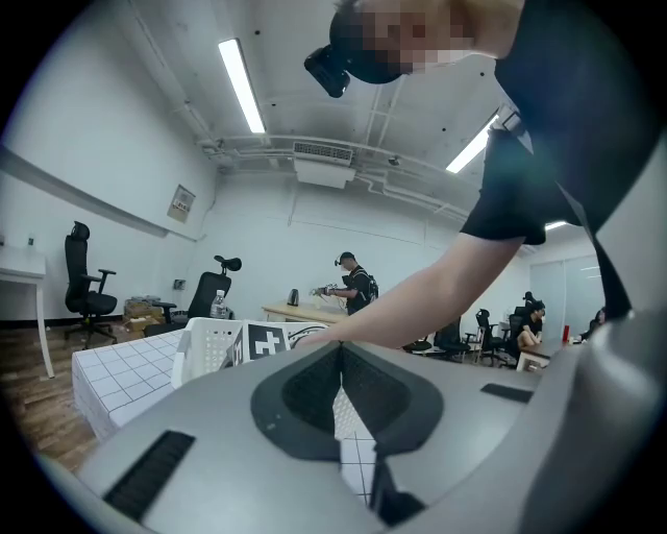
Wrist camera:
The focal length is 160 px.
<question>Could you check if the spot at (366, 189) is closer to the camera than 700 centimetres? Return JSON.</question>
<answer>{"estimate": true}</answer>
<question>what is the distance from camera to the spot at (348, 210) minus the distance to the spot at (279, 281)
I need it in cm. Return JSON.</question>
<answer>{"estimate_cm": 39}</answer>
<question>Checking: how far is the spot at (385, 188) from my camera right now (cm)? Return JSON.</question>
<answer>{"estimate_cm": 282}</answer>
<question>Can you tell how far the spot at (270, 239) is from the camera (cm)? Return JSON.</question>
<answer>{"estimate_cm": 266}</answer>
<question>Give me the depth of the spot at (337, 144). I need it in cm. Return JSON.</question>
<answer>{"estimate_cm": 229}</answer>
<question>Please tell me the depth of the spot at (304, 266) as seen from the camera. I need it in cm. Return JSON.</question>
<answer>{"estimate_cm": 267}</answer>
